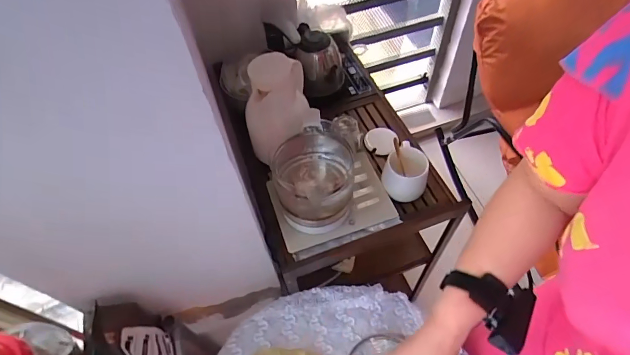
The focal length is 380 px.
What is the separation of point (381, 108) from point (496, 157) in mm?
803

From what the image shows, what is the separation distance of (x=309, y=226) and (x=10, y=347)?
0.497 metres

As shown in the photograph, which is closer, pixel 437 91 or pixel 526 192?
pixel 526 192

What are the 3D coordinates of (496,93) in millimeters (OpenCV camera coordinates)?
(487, -224, 1016)

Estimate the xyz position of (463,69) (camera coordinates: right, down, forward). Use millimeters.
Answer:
(630, -459, 1610)

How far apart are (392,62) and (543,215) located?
50.43 inches

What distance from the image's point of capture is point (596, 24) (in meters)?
0.974

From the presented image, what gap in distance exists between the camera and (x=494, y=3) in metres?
0.949

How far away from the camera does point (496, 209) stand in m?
0.436

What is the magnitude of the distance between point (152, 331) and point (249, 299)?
270mm

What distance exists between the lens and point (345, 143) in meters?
0.733

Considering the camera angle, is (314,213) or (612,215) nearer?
(612,215)

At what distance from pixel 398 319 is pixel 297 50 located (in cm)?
63.6

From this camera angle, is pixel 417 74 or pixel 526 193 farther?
pixel 417 74

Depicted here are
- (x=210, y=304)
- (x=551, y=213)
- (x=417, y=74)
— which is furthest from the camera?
(x=417, y=74)

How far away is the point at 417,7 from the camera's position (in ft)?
4.634

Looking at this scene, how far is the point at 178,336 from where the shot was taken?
806 millimetres

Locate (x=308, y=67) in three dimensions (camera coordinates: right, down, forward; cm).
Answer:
(-1.7, -26.4, 91.0)

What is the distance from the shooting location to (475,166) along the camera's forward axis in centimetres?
160.2

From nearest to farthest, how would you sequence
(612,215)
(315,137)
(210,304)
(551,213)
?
(612,215), (551,213), (315,137), (210,304)

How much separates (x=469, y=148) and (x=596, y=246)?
1336mm

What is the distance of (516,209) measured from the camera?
0.420 metres

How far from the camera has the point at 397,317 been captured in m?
0.767
